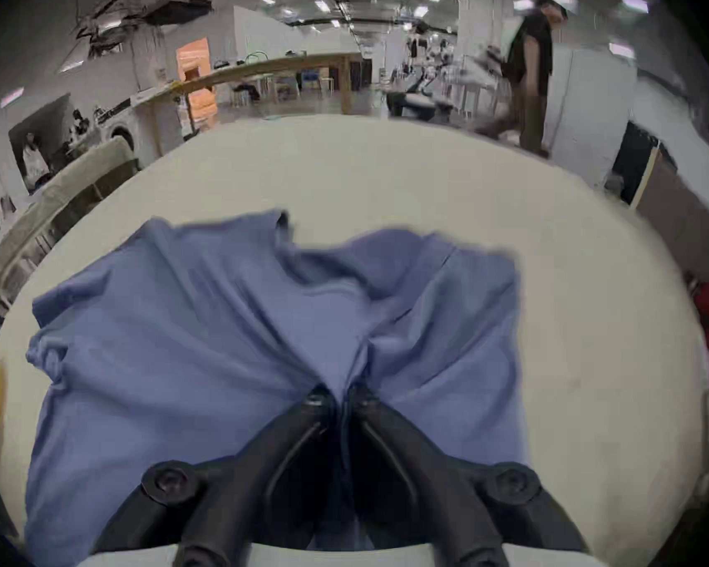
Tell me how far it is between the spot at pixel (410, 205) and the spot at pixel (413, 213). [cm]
1.5 centimeters.
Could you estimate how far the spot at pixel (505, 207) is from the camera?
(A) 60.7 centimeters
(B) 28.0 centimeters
(B)
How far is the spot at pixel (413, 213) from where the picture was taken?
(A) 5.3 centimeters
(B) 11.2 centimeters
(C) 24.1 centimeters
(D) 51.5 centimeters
(C)
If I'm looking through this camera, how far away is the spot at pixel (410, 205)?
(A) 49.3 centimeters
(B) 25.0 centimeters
(B)
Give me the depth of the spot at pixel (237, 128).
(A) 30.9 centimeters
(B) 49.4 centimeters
(B)
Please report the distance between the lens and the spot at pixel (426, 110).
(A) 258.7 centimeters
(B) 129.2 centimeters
(A)
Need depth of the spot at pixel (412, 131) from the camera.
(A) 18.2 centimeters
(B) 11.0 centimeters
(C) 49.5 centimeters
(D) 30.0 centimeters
(C)
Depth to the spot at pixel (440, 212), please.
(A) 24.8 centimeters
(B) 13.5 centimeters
(A)
